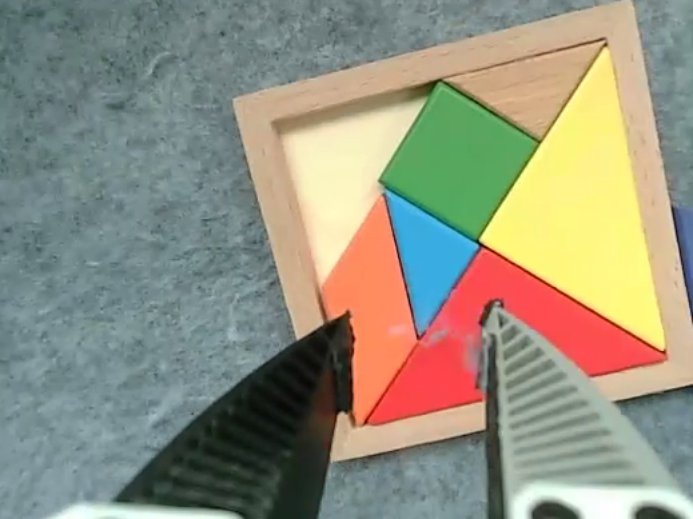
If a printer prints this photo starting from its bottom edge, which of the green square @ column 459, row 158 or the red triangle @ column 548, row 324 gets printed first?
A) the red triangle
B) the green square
A)
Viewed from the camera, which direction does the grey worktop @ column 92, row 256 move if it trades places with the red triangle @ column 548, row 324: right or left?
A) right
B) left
A)
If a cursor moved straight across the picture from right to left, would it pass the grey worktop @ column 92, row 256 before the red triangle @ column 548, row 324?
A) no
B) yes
A)
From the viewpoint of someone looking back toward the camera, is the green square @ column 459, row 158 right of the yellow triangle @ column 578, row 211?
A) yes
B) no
A)
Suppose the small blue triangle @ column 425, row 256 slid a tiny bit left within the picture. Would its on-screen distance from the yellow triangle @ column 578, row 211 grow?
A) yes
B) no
A)
